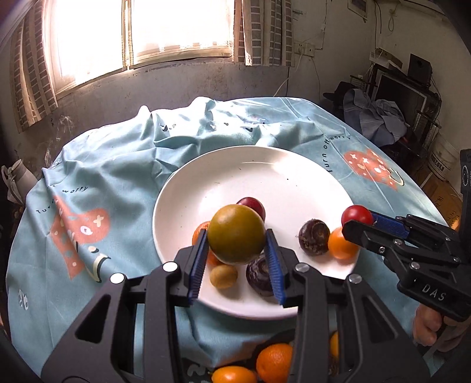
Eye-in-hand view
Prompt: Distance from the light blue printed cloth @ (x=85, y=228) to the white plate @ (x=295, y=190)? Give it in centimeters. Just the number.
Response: 30.7

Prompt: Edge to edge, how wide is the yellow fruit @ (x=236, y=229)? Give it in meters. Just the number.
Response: 0.036

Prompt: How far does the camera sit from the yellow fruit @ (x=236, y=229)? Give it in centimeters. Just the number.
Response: 10.4

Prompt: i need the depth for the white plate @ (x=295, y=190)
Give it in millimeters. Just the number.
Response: 265

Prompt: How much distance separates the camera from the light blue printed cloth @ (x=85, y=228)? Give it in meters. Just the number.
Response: 0.174

